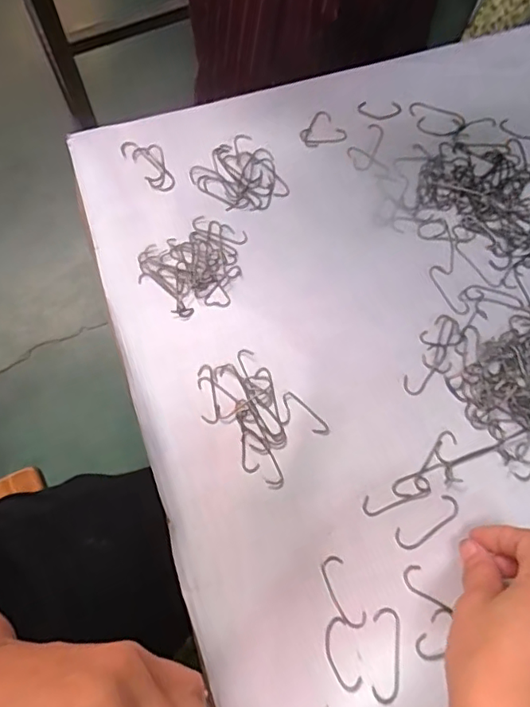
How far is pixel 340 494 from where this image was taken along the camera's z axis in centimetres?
34.8

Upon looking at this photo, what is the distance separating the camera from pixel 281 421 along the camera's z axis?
1.180 feet

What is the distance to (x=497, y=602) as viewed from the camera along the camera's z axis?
10.21 inches

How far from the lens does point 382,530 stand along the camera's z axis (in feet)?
1.125

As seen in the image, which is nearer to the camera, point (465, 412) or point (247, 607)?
point (247, 607)

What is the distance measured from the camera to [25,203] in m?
1.358

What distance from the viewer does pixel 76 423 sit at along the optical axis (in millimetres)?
1071

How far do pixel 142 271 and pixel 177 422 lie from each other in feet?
0.381

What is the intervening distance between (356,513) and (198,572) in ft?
0.342

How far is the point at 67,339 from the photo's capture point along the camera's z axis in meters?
1.182

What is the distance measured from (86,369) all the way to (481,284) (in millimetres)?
918

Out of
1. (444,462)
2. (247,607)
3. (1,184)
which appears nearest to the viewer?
(247,607)

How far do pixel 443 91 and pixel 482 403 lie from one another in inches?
10.60

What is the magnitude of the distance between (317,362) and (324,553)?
0.409 feet

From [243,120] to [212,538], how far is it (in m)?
0.320

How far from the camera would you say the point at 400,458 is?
1.176 ft

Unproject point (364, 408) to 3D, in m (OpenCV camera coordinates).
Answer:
(0.068, 0.037, 0.369)

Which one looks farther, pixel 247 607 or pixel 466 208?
pixel 466 208

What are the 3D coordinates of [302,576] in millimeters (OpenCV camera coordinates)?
(23, 136, 332)

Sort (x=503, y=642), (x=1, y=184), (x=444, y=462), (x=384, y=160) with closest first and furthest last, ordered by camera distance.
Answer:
1. (x=503, y=642)
2. (x=444, y=462)
3. (x=384, y=160)
4. (x=1, y=184)

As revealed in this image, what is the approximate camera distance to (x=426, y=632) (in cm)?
32.4

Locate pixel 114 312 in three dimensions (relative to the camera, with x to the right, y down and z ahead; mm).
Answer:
(-106, -29, 383)

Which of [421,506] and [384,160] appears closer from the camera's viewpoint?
[421,506]
